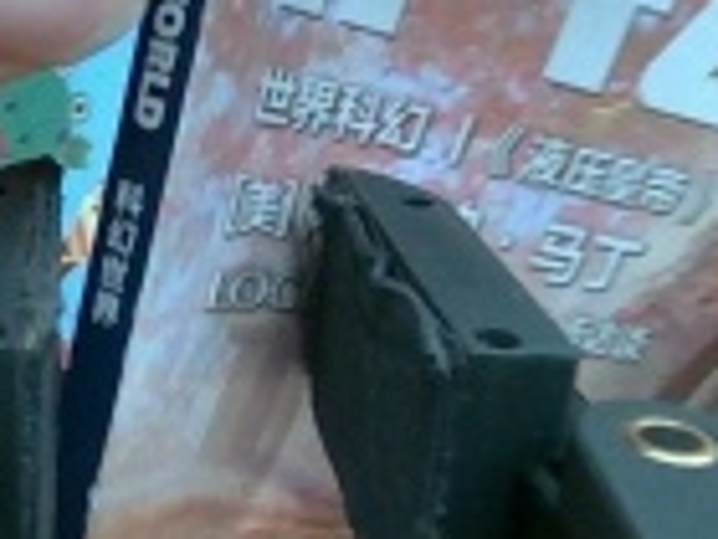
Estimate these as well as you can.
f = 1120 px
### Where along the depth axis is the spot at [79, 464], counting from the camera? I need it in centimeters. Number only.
12.8

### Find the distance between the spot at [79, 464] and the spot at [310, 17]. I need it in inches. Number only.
2.3

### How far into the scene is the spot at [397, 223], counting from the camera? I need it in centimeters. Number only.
11.8

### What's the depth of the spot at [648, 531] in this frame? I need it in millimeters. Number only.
83

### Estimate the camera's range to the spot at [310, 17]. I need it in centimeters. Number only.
12.1

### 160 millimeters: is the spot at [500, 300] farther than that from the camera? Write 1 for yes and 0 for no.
0

